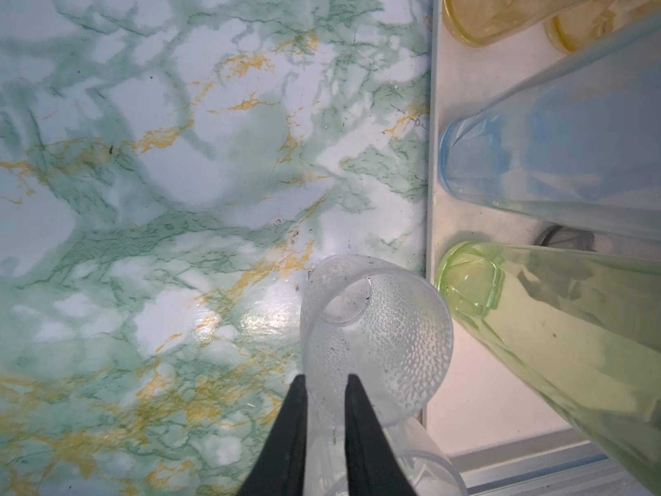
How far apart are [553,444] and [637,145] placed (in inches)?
11.51

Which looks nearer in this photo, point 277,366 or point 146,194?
point 146,194

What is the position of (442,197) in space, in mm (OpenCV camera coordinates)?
(83, -35, 207)

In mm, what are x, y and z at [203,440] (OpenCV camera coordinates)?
(-91, 128, 206)

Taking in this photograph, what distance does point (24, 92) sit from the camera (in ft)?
0.48

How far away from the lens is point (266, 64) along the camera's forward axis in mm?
168

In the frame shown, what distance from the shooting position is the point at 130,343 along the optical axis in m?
0.18

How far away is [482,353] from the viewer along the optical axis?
243mm

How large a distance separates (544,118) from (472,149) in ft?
0.15

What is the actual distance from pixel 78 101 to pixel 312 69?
0.14 metres

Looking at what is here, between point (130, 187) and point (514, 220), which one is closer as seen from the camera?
point (130, 187)

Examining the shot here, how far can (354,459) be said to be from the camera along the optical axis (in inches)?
2.80

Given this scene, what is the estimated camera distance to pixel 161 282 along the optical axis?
0.588 ft

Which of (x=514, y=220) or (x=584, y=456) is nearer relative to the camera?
(x=514, y=220)

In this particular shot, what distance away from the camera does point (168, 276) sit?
18.0 cm

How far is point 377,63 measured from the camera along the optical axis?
0.18 metres

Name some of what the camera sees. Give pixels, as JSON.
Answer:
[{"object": "dimpled clear tumbler", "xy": [382, 343]}]

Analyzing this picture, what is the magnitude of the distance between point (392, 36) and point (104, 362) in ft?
0.90
